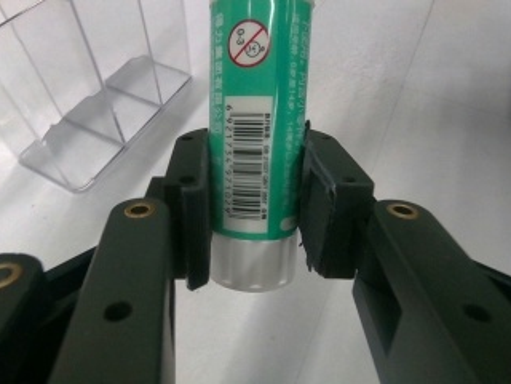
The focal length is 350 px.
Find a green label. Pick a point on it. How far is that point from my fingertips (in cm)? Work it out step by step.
Where the fingertips would meet: pixel (243, 177), depth ≈ 10.8 cm
Green label: pixel (259, 28), depth ≈ 7.3 cm
Ahead = object depth - fingertip depth = 7.3 - 10.8 = -3.5 cm
Right of the fingertips ≈ 0.2 cm
Down from the fingertips ≈ -3.0 cm
Total distance = sqrt(ahead^2 + right^2 + down^2) = sqrt((-3.5)^2 + 0.2^2 + (-3.0)^2) = 4.6 cm
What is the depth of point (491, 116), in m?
0.24
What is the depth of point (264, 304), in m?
0.17
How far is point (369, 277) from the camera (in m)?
0.07
